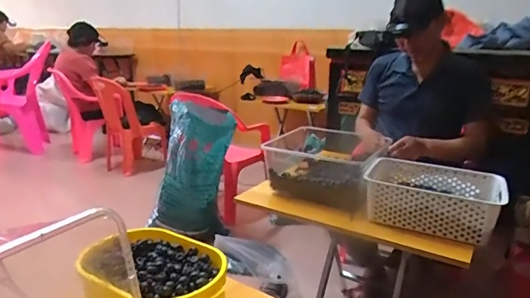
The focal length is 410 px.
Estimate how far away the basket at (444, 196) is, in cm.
101.4
